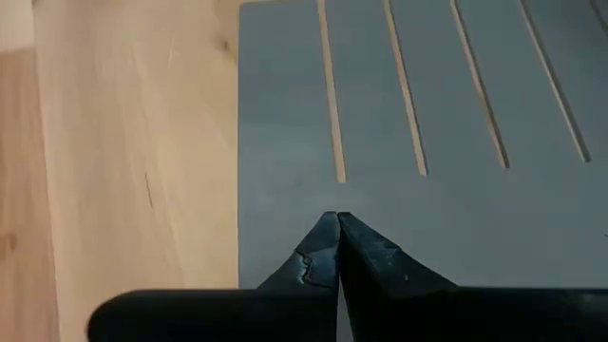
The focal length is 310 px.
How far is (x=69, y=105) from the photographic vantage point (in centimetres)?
13.2

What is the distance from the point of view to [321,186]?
122mm

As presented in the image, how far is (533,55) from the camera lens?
0.460 feet

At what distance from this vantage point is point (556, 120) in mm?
131

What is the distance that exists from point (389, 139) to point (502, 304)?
0.10 meters

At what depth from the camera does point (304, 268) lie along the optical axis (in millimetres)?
66

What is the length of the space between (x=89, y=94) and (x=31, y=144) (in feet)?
0.10

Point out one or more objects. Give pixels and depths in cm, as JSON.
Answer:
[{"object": "grey slotted sheet", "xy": [417, 123], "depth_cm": 13.1}]

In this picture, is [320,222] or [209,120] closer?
[320,222]

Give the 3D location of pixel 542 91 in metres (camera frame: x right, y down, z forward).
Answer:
(0.104, -0.036, 0.135)

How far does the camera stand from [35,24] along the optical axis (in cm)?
14.8

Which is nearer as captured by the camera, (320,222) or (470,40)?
(320,222)

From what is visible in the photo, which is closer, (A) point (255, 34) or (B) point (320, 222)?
(B) point (320, 222)

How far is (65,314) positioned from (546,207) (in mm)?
182

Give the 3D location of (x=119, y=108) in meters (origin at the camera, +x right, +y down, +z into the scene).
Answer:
(-0.082, -0.027, 0.132)

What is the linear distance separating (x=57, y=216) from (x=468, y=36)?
0.19 metres

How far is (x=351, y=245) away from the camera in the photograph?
3.16 inches

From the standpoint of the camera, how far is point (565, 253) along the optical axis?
114mm
